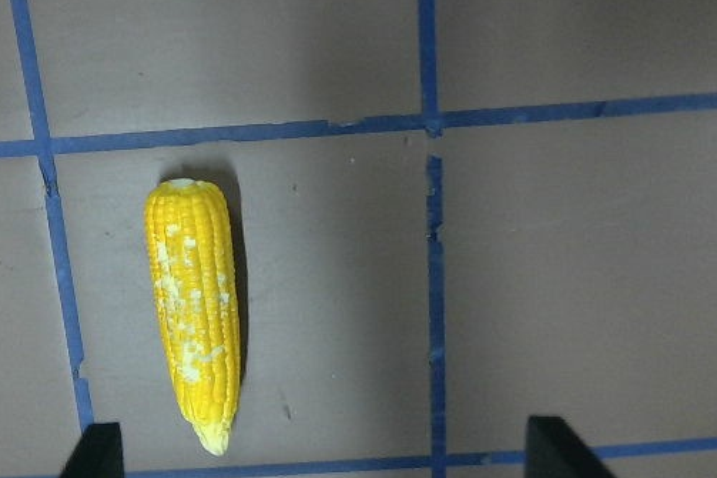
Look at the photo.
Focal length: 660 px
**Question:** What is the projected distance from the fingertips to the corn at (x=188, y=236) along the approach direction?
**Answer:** 8.3 in

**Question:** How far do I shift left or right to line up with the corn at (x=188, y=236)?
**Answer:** Left by 2.3 in

